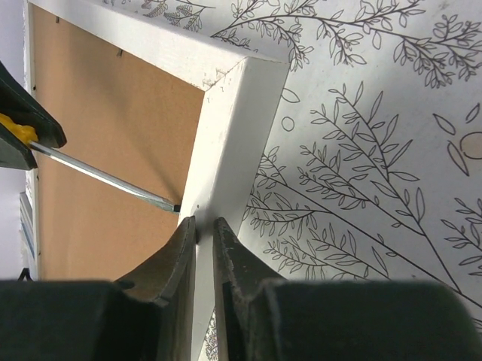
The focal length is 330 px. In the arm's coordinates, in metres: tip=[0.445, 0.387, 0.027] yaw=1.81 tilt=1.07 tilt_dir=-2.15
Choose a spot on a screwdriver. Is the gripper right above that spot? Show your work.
Screwdriver: pixel (22, 131)
Where the gripper would land: (238, 215)
Gap right in the picture: about -0.082 m
Gap up in the picture: about 0.042 m
Picture right, in the arm's axes = (cos(yaw), sin(yaw)) = (cos(1.81), sin(1.81)) = (-0.237, 0.972)
Picture up, in the arm's axes = (-sin(yaw), cos(yaw)) = (-0.972, -0.237)
Move = gap right * picture right + gap up * picture up = -0.082 * (-0.237, 0.972) + 0.042 * (-0.972, -0.237) = (-0.021, -0.090) m
Target = tip + move = (0.445, 0.387) + (-0.021, -0.090) = (0.424, 0.297) m
Length of the move = sqrt((-0.021)^2 + (-0.090)^2) = 0.092 m
Lined up (within 0.02 m)? 0.092 >= 0.02, so no
